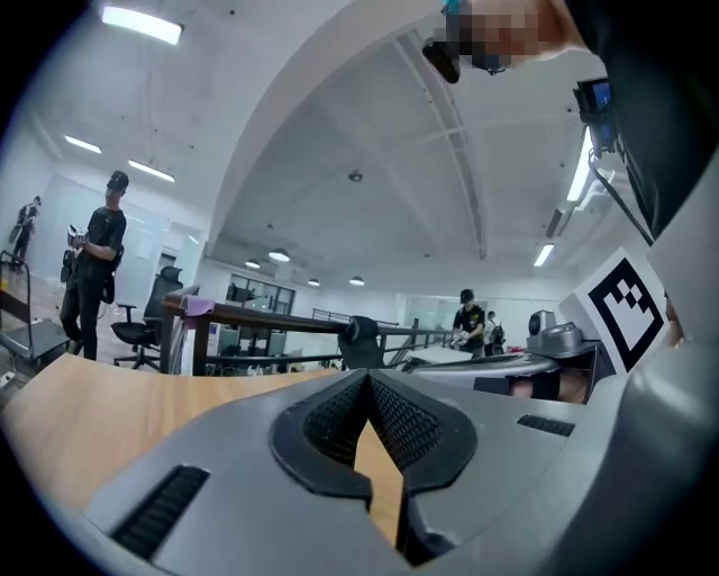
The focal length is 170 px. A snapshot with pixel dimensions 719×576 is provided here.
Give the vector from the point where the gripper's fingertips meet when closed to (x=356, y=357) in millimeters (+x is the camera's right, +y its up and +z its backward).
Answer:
(-48, -383, -893)

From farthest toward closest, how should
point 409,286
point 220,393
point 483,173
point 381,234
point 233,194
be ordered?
point 409,286, point 381,234, point 483,173, point 233,194, point 220,393

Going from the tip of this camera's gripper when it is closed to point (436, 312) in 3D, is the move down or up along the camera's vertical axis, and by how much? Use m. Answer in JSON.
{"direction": "down", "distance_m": 0.798}

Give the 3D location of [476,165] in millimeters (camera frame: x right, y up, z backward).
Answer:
(1712, 1824, -1951)

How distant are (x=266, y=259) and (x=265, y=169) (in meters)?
4.01

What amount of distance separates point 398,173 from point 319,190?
1.58 metres

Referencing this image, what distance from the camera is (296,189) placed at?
3.13 metres

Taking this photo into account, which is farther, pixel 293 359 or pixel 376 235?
pixel 376 235

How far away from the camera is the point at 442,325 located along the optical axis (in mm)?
5267

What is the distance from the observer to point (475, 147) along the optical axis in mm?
1672

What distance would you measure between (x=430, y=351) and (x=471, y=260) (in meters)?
4.33

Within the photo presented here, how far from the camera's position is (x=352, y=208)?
3585mm

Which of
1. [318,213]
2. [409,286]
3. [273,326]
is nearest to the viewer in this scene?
[273,326]

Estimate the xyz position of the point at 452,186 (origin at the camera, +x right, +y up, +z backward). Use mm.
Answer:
(1568, 1776, -2537)

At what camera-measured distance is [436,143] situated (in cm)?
183.4

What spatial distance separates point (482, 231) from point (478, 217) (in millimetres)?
578

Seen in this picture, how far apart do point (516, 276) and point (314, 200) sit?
6125mm

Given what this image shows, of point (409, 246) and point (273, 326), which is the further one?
point (409, 246)

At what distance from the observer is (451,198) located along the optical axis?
2.84 meters

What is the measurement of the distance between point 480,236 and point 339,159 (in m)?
3.68

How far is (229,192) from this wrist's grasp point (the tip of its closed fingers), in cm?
255.2

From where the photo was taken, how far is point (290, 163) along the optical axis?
2.48 metres

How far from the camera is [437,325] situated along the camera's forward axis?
5.32 meters

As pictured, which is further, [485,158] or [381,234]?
[381,234]

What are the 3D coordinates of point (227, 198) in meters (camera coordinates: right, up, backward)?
(-1.793, 1.167, -1.739)

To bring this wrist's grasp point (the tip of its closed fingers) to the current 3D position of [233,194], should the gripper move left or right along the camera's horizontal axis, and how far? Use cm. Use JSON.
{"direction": "left", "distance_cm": 162.4}

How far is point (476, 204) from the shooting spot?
2.71 meters
